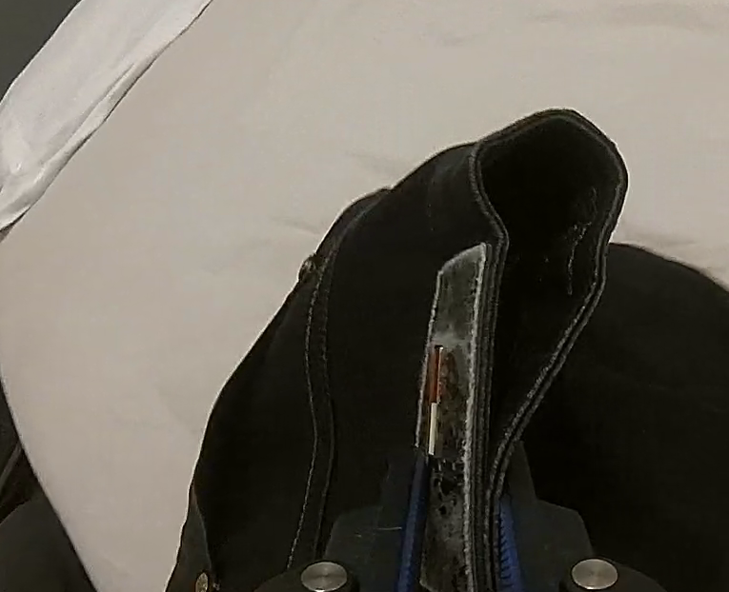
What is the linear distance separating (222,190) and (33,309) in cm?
30.1

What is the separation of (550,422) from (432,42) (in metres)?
0.334

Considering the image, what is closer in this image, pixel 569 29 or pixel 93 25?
pixel 569 29

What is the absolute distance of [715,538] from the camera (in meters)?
0.149

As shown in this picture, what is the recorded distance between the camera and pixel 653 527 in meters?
0.162

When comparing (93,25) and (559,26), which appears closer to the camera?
(559,26)

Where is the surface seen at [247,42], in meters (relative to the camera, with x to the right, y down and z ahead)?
(-0.151, -0.306, 0.664)

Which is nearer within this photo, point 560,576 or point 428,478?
point 560,576

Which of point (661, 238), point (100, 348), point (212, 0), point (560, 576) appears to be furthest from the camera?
point (212, 0)

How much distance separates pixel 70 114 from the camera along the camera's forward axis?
2.912ft

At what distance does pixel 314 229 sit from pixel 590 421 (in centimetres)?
22.6

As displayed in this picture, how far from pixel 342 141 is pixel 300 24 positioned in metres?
0.275

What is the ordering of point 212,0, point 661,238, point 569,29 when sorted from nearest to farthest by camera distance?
point 661,238
point 569,29
point 212,0

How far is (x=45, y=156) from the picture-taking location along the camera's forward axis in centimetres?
87.0

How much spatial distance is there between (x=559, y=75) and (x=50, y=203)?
2.375 feet

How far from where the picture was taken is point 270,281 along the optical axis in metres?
0.368

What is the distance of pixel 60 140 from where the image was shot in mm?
872

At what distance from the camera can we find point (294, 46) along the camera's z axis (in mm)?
568

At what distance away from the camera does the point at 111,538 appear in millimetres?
327

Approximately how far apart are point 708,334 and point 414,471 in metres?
0.141

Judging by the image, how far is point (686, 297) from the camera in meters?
0.199

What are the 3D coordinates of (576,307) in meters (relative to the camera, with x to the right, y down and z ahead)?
(0.044, 0.002, 0.117)

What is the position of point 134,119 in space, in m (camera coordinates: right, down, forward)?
(-0.321, -0.240, 0.744)
